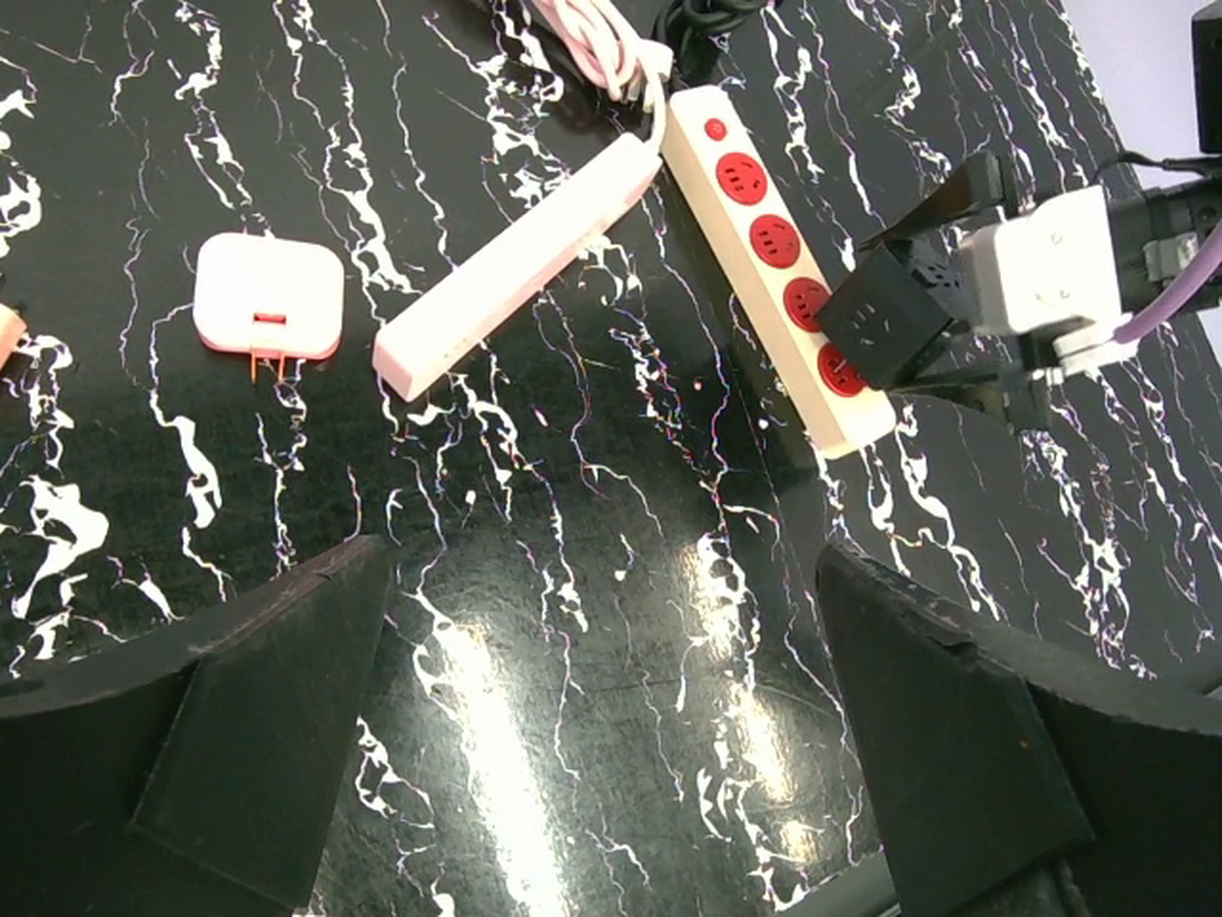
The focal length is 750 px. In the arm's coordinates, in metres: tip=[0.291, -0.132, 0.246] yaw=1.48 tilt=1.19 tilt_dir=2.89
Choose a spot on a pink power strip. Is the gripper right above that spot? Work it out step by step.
Pink power strip: at (422, 344)
Going straight down, the gripper lands at: (425, 634)
Error right in the picture ≈ -0.019 m
Error up in the picture ≈ 0.129 m
Picture right, in the arm's axes = (cos(yaw), sin(yaw)) = (cos(1.48), sin(1.48)) = (0.091, 0.996)
Picture up, in the arm's axes = (-sin(yaw), cos(yaw)) = (-0.996, 0.091)
Move = error right · picture right + error up · picture up = -0.019 · (0.091, 0.996) + 0.129 · (-0.996, 0.091) = (-0.130, -0.007) m
Goal = tip + move = (0.291, -0.132) + (-0.130, -0.007) = (0.161, -0.139) m
Length of the move = √((-0.130)² + (-0.007)²) = 0.130 m
Lined up (within 0.02 m)? 0.130 ≥ 0.02, so no
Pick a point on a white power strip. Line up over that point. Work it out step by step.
White power strip: at (711, 153)
Going straight down, the gripper lands at: (425, 634)
Error right in the picture ≈ 0.145 m
Error up in the picture ≈ 0.295 m
Picture right, in the arm's axes = (cos(yaw), sin(yaw)) = (cos(1.48), sin(1.48)) = (0.091, 0.996)
Picture up, in the arm's axes = (-sin(yaw), cos(yaw)) = (-0.996, 0.091)
Move = error right · picture right + error up · picture up = 0.145 · (0.091, 0.996) + 0.295 · (-0.996, 0.091) = (-0.281, 0.171) m
Goal = tip + move = (0.291, -0.132) + (-0.281, 0.171) = (0.010, 0.039) m
Length of the move = √((-0.281)² + 0.171²) = 0.329 m
Lined up before moving (within 0.02 m)? 0.329 ≥ 0.02, so no
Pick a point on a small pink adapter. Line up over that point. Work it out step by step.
Small pink adapter: at (270, 295)
Going straight down, the gripper lands at: (425, 634)
Error right in the picture ≈ -0.088 m
Error up in the picture ≈ 0.153 m
Picture right, in the arm's axes = (cos(yaw), sin(yaw)) = (cos(1.48), sin(1.48)) = (0.091, 0.996)
Picture up, in the arm's axes = (-sin(yaw), cos(yaw)) = (-0.996, 0.091)
Move = error right · picture right + error up · picture up = -0.088 · (0.091, 0.996) + 0.153 · (-0.996, 0.091) = (-0.160, -0.074) m
Goal = tip + move = (0.291, -0.132) + (-0.160, -0.074) = (0.131, -0.206) m
Length of the move = √((-0.160)² + (-0.074)²) = 0.176 m
Lined up before moving (within 0.02 m)? 0.176 ≥ 0.02, so no
